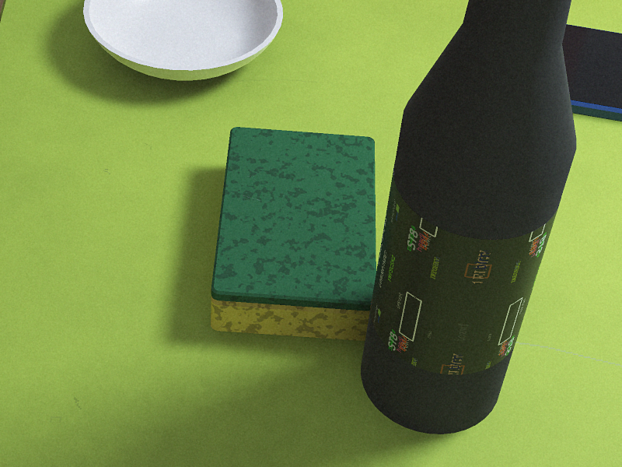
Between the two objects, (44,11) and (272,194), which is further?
(44,11)

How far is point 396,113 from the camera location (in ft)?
2.02

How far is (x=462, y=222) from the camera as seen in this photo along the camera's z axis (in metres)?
0.39

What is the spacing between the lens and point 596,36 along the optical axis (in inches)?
26.12

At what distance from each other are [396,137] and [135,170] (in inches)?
5.33

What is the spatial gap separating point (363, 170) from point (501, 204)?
167 millimetres

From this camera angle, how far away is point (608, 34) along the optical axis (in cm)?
66.5

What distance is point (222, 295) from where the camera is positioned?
484 mm

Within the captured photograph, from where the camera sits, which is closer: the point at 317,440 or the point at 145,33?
the point at 317,440

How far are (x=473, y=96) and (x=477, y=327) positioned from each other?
99mm

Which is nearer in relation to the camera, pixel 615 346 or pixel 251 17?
pixel 615 346

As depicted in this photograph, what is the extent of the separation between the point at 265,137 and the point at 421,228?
17.0 centimetres

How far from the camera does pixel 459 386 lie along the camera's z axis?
1.482ft

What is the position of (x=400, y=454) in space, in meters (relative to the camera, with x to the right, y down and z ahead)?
(0.036, 0.089, 0.466)

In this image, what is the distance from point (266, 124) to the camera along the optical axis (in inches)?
23.67

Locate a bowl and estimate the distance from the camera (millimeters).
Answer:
(183, 34), 643 millimeters

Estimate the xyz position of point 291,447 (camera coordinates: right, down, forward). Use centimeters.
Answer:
(-0.8, 8.6, 46.5)

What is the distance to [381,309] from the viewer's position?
0.45m
